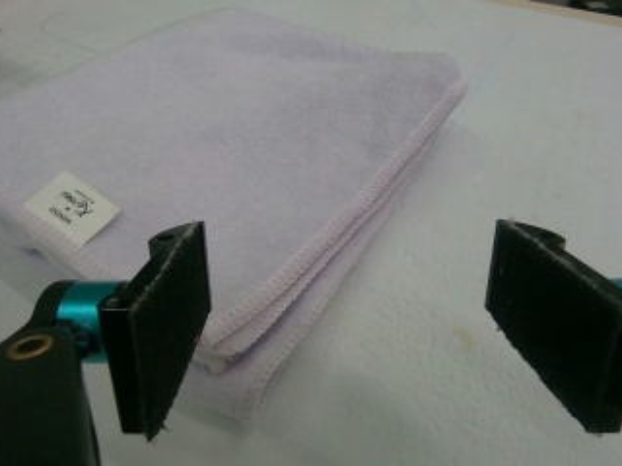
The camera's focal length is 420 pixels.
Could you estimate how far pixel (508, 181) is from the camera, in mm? Approx. 211 mm
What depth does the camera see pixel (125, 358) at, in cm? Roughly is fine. Approx. 6 cm
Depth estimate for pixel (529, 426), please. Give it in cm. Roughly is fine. Approx. 14 cm
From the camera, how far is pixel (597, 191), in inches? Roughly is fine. Approx. 8 in
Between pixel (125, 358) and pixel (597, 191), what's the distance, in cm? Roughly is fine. Approx. 22 cm
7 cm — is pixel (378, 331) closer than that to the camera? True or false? False
